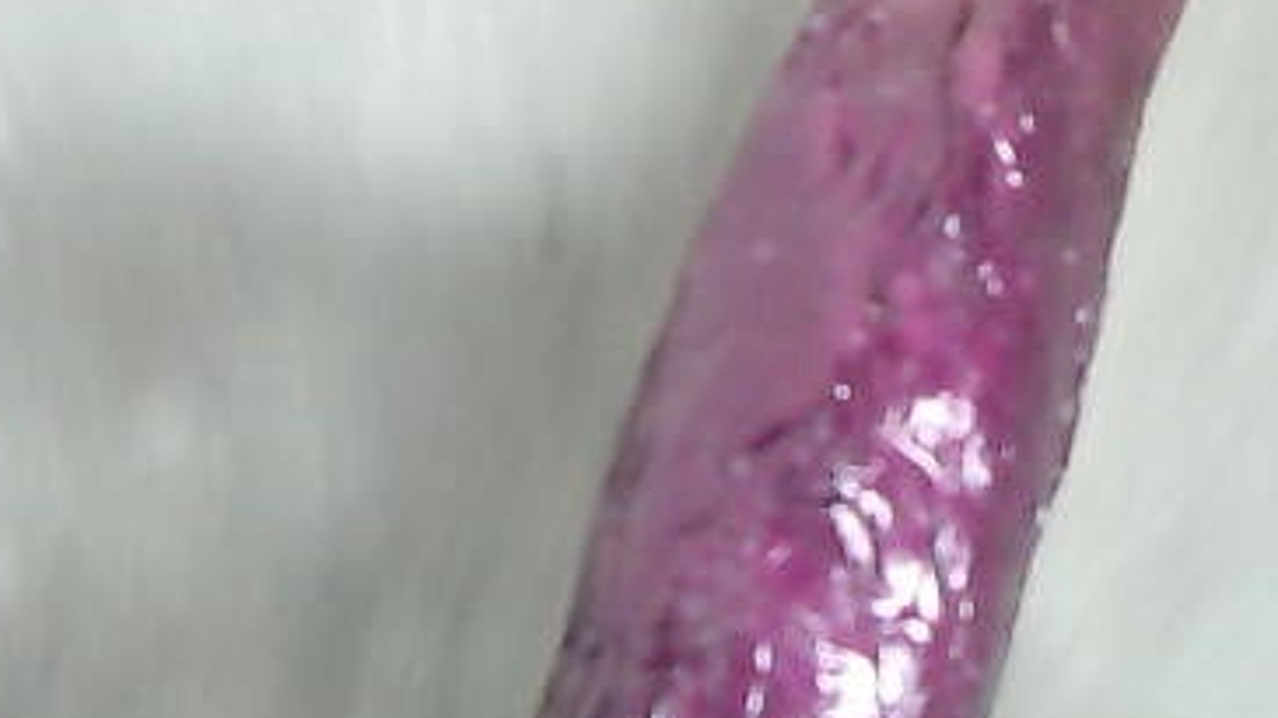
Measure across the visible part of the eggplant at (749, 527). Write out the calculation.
Actual span: about 2.9 cm
Opposite edges: (602, 495), (1019, 586)
Apparent span = sqrt((1019 - 602)^2 + (586 - 495)^2) = 427 px
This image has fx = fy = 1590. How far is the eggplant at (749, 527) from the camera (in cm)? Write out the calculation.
Depth = focal length * actual span / apparent span = 1590 * 2.9 / 427 = 10.8 cm
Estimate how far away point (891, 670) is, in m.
0.10
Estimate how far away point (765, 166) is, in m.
0.12
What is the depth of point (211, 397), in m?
0.20
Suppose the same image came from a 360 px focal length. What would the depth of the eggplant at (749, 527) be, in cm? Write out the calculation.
Depth = focal length * actual span / apparent span = 360 * 2.9 / 427 = 2.4 cm
